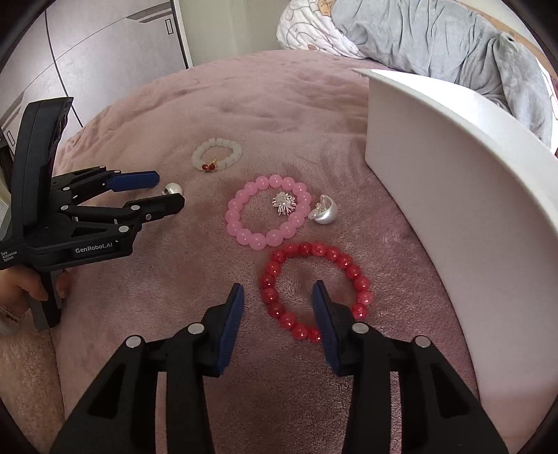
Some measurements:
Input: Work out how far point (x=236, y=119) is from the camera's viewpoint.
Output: about 10.8 inches
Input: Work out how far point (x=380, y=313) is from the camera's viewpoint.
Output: about 4.5 inches
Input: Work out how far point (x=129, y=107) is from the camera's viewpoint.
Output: about 13.1 inches
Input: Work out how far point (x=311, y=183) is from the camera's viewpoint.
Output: about 7.5 inches
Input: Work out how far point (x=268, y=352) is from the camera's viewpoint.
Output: about 4.3 inches
